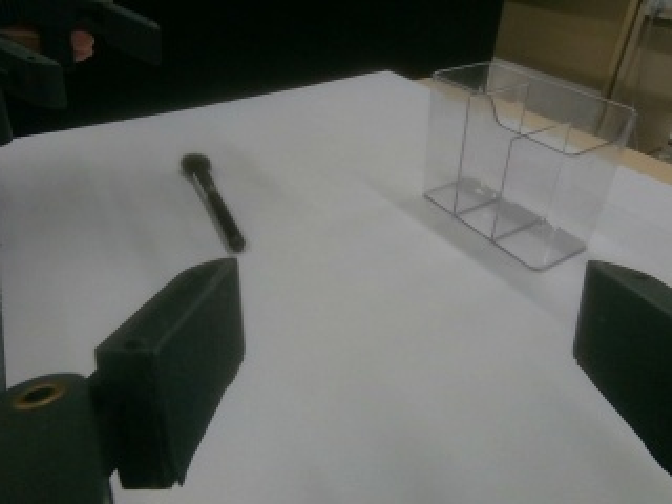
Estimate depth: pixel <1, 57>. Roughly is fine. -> 0.24m.
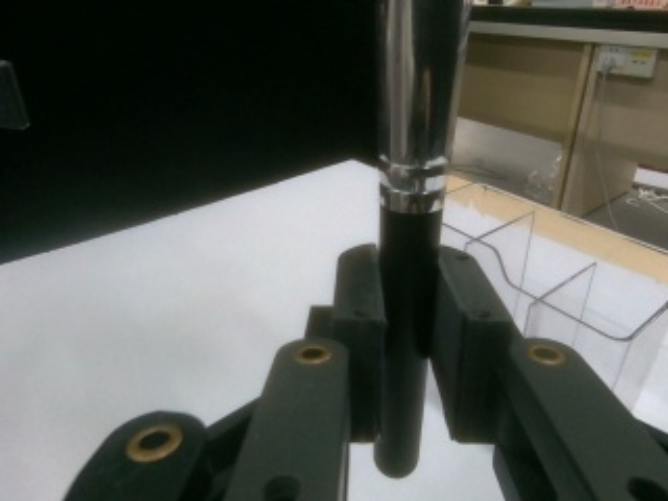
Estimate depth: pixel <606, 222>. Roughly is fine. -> 1.76m.
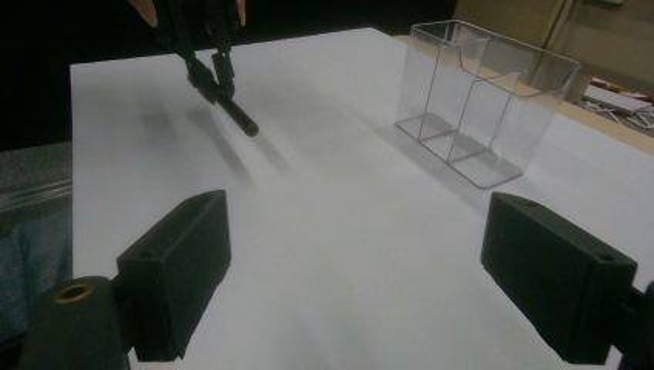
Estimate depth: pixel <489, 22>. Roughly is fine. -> 1.69m.
